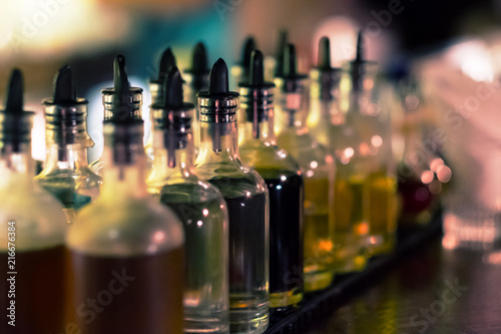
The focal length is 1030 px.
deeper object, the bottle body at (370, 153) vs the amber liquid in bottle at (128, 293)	The bottle body.
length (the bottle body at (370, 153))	22.4 centimetres.
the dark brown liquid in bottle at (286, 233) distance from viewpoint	95.9 centimetres.
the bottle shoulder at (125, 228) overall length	8.2 centimetres.
